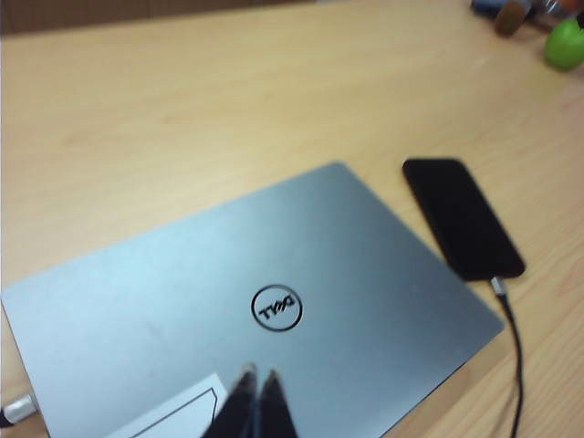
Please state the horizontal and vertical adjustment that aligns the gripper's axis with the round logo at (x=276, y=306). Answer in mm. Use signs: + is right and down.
(-10, 135)

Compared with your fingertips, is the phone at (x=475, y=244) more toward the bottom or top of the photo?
top

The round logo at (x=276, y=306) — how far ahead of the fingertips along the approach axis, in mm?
185

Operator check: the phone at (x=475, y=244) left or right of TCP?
right

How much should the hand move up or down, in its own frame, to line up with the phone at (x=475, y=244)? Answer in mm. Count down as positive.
145

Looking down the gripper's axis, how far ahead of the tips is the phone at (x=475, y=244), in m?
0.293

